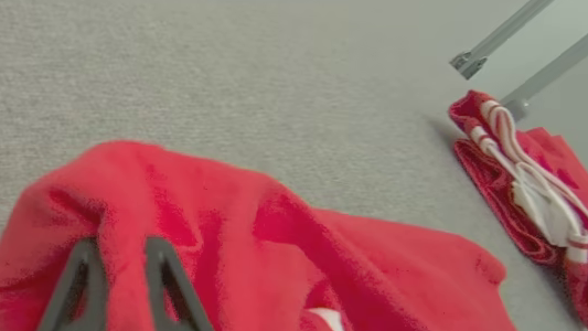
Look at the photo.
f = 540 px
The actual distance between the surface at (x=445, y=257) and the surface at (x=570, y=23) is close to 43.5 inches.
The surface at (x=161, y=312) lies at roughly 3.3 inches from the camera.
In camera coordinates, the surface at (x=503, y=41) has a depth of 52.2 inches.
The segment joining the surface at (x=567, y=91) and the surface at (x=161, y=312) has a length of 47.9 inches.
